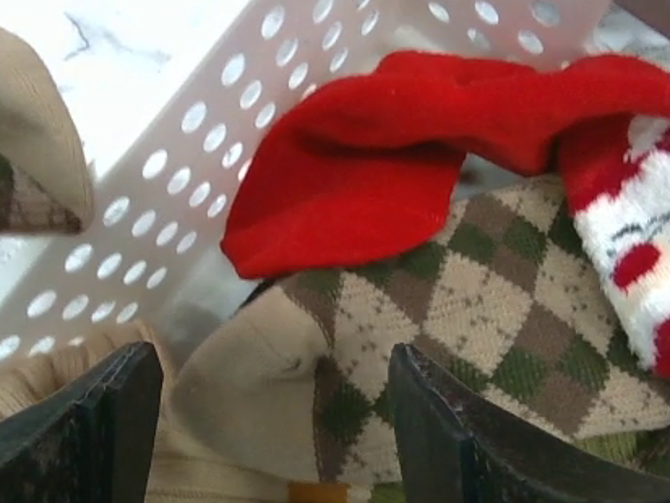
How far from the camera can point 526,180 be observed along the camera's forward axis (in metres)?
0.18

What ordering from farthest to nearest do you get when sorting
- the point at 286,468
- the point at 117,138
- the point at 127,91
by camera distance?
1. the point at 127,91
2. the point at 286,468
3. the point at 117,138

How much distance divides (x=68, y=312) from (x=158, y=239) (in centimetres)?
3.2

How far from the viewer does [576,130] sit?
0.537 ft

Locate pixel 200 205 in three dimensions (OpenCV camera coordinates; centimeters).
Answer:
(-4.0, -1.4, 18.7)

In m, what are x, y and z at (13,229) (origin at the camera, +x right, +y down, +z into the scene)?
(-0.056, -0.004, 0.107)

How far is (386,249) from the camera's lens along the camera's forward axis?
170 millimetres

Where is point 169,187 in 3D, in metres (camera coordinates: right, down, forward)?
(-0.044, -0.017, 0.168)

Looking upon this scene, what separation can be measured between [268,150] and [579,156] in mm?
87

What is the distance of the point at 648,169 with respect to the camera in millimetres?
150

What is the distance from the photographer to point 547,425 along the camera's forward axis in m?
0.16

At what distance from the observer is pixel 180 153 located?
0.16 meters

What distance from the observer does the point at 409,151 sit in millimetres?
184

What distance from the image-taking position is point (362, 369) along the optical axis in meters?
0.17

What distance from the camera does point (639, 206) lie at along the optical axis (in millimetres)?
152

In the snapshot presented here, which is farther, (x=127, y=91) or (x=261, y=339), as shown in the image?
(x=127, y=91)

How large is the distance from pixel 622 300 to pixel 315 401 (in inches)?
3.12

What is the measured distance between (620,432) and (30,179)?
0.486ft

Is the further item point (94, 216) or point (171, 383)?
point (171, 383)

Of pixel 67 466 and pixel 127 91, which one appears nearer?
pixel 67 466

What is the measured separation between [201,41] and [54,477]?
0.10 metres

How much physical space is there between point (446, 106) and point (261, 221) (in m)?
0.07

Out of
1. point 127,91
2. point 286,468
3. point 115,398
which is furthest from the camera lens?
point 127,91
